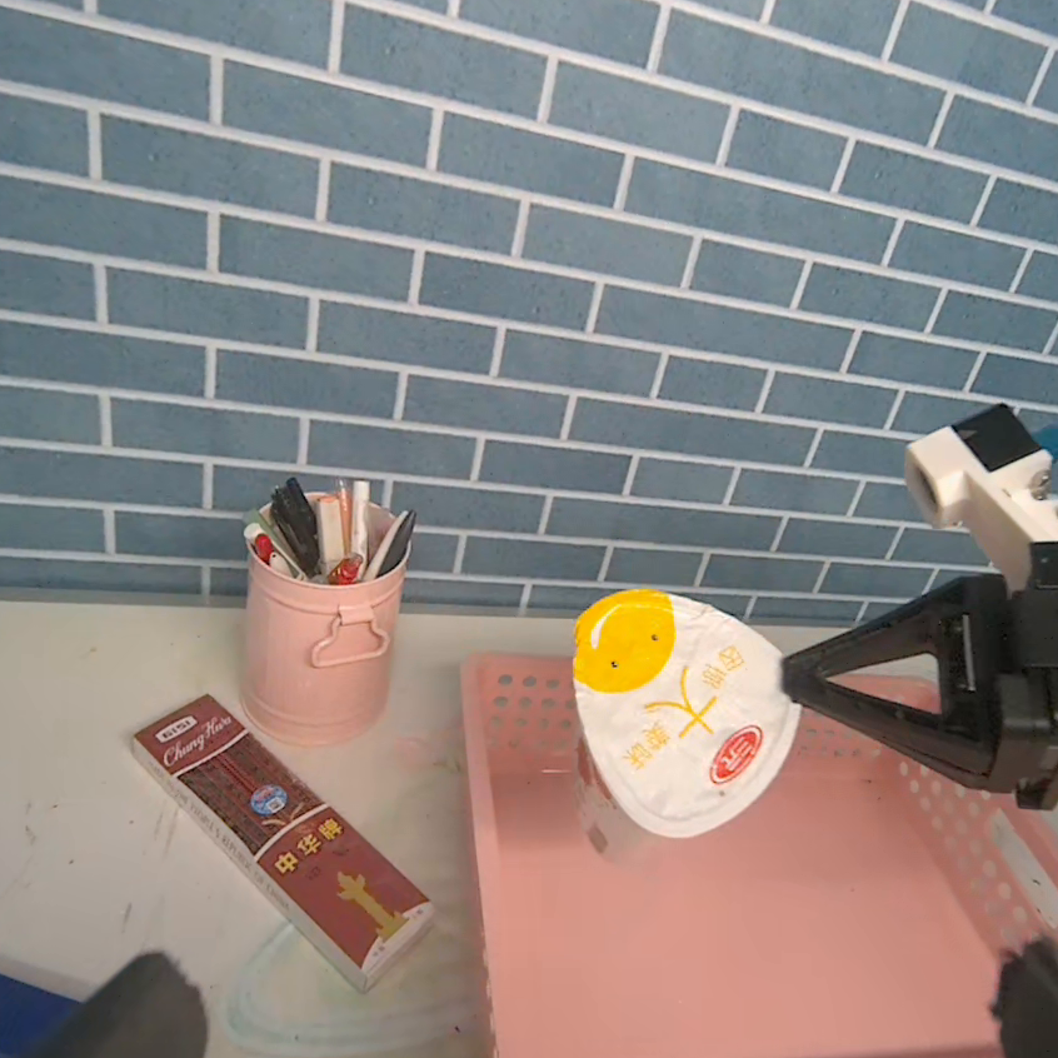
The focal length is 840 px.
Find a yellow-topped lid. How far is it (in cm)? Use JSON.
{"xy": [675, 718], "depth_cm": 30.7}
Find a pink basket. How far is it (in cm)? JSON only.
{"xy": [719, 952], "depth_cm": 46.0}
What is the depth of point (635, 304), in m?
0.601
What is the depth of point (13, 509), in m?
0.566
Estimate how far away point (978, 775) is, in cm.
27.7
